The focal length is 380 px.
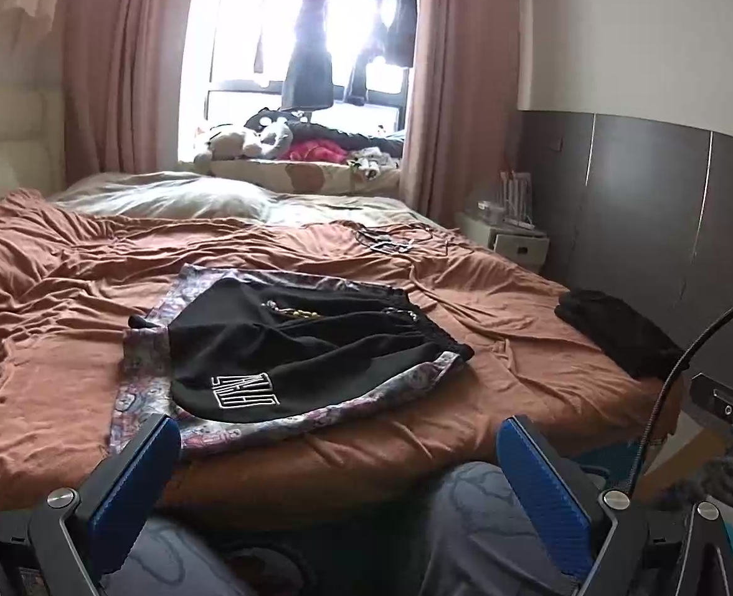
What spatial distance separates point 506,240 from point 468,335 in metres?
1.33

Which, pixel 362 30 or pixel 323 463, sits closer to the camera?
pixel 323 463

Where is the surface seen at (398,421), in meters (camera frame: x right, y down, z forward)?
(0.039, 0.144, 0.433)

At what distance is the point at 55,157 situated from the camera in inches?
53.38

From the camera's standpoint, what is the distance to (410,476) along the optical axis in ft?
1.23

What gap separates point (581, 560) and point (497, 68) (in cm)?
244.9

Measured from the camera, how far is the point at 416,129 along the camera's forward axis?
6.274 ft

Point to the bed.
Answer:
(388,240)

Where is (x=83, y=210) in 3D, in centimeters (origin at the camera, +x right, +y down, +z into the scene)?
(-97.0, -31.3, 103.8)

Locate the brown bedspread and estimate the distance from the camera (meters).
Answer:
(40, 321), 0.519 meters

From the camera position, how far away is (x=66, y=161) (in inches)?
56.78

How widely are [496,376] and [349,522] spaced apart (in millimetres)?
317

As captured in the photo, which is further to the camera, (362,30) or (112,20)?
(362,30)

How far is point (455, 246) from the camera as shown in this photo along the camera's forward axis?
1.18 meters

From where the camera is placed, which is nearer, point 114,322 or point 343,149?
point 114,322

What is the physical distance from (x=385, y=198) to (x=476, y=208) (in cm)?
56.0

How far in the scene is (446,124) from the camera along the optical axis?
6.310ft

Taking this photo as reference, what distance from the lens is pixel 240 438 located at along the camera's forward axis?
0.35 meters

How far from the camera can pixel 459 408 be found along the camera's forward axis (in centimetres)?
47.5
